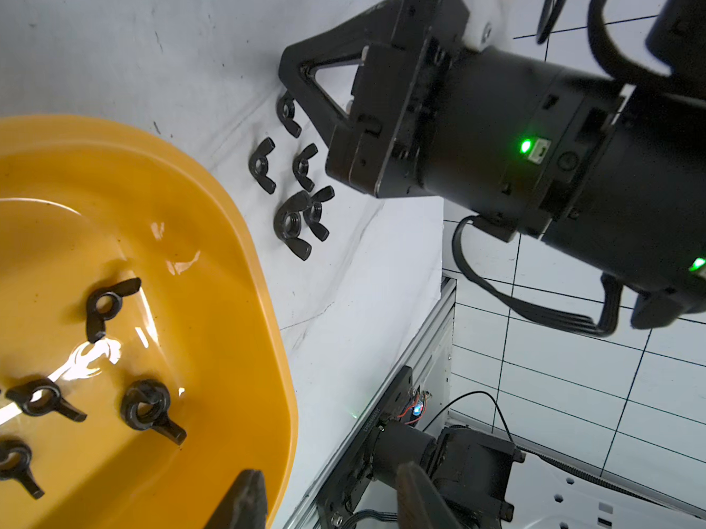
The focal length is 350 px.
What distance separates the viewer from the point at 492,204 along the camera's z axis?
0.462 feet

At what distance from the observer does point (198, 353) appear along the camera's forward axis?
0.15 meters

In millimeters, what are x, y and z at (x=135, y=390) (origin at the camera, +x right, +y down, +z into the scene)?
(-93, 50, 139)

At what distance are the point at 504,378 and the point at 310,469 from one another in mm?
488

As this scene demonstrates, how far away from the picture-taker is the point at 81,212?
11.7cm

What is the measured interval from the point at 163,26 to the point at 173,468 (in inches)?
7.20

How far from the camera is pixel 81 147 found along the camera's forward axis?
0.227 ft

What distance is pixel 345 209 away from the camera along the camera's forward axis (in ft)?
0.94

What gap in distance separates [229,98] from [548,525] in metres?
0.36

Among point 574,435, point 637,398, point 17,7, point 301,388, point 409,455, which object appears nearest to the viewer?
point 17,7

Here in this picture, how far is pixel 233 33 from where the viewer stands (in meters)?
0.17

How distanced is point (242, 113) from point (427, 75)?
0.10 meters

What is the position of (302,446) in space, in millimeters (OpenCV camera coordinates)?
(-44, 145, 294)

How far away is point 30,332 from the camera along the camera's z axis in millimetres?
108

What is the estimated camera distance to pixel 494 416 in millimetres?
731

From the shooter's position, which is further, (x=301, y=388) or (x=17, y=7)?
(x=301, y=388)

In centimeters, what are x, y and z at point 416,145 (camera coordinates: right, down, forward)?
(2.4, -4.3, 14.5)

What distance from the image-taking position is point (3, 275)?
3.95 inches

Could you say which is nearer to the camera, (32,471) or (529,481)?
(32,471)

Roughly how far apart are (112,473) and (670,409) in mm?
710

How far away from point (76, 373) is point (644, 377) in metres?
0.70

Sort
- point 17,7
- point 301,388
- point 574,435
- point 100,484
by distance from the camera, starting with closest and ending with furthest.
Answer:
1. point 17,7
2. point 100,484
3. point 301,388
4. point 574,435

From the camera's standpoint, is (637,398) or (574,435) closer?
(637,398)
